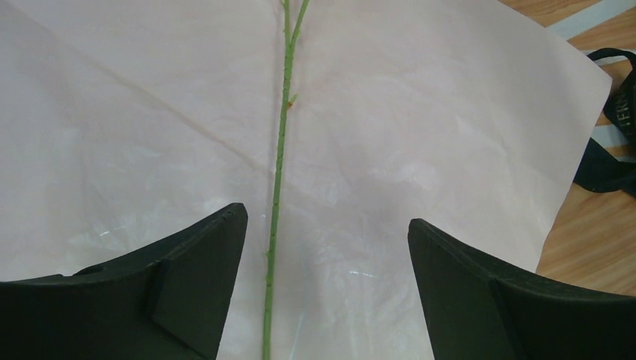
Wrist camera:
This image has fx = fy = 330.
The paper at x=445, y=112, compared to the thin green stem at x=290, y=37, appears on the right side in the image.
The answer for where the paper at x=445, y=112 is vertically in the image relative to the thin green stem at x=290, y=37 is down.
